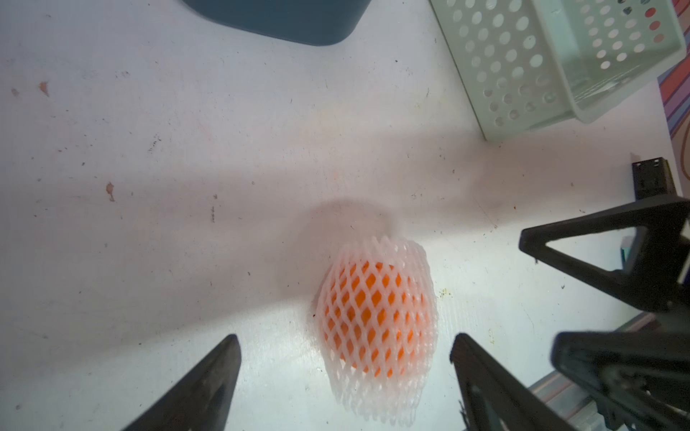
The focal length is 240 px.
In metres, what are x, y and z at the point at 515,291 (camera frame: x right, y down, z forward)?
(0.179, 0.079, 0.255)

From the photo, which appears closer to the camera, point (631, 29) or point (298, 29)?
point (298, 29)

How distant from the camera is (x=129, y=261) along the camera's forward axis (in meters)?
0.14

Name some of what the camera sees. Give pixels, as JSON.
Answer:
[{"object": "net", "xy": [376, 317]}]

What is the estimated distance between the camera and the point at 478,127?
0.841 ft

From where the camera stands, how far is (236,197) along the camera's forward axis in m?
0.17

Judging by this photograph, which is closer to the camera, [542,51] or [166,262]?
[166,262]

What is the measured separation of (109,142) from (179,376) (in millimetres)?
140

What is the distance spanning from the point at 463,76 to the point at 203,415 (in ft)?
0.97

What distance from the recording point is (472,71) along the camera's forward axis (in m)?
0.23

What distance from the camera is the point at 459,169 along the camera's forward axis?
24.2cm

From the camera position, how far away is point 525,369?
250 millimetres

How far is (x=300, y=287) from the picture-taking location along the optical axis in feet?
0.58

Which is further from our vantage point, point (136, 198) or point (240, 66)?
point (240, 66)

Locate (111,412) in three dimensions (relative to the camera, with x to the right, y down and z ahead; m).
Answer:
(-0.133, 0.106, 0.135)

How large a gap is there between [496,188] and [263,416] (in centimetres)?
28.1

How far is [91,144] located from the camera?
142 millimetres

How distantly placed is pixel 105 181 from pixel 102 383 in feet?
0.35
